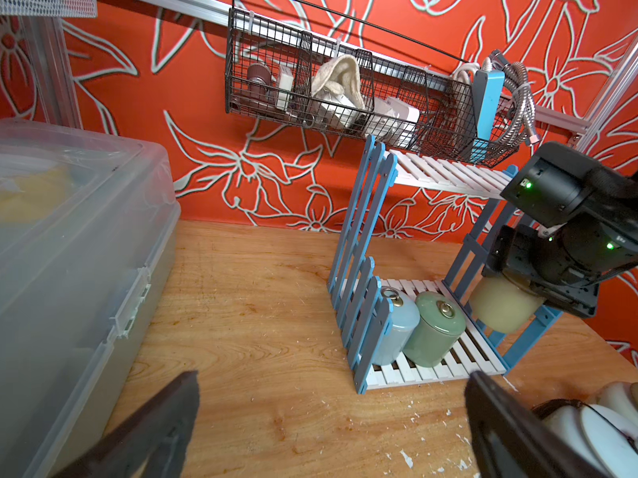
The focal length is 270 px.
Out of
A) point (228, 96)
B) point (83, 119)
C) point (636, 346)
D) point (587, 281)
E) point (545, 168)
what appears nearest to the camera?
point (545, 168)

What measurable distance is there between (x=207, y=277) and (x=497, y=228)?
21.54 inches

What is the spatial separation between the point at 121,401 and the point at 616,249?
0.525 metres

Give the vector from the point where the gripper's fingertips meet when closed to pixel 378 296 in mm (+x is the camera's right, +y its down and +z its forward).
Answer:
(72, 21, 245)

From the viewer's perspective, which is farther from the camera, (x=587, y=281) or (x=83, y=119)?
(x=83, y=119)

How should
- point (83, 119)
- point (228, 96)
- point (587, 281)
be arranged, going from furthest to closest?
point (83, 119) > point (228, 96) > point (587, 281)

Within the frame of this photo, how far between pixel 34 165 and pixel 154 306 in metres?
0.208

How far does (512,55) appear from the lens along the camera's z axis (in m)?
0.592

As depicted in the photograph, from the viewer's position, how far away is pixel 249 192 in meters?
0.639

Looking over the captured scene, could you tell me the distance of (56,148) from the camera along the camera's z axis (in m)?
0.310

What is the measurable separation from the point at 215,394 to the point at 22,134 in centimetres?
36.4

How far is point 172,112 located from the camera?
521mm

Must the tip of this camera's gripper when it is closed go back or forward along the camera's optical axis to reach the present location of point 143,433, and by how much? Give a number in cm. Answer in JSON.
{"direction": "back", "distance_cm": 2.4}

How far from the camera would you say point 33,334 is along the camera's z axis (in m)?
0.202

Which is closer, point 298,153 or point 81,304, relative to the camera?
point 81,304

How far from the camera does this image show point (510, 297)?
0.328m

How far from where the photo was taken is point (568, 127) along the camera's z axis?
697 mm

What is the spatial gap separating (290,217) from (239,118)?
0.249 m

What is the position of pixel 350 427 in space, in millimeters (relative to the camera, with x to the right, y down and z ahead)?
(41, 230, 355)

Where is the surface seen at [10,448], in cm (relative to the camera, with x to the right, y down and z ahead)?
(-20.7, 13.2, 19.2)

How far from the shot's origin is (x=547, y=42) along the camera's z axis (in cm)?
59.2

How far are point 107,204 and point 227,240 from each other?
0.325 m

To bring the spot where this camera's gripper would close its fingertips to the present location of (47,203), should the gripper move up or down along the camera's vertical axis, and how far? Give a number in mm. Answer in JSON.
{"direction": "up", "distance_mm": 78}

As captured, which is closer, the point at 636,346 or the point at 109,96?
the point at 109,96

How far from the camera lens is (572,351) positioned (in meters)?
0.557

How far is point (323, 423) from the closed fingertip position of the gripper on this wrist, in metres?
0.311

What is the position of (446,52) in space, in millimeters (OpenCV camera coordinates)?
(274, -378, 557)
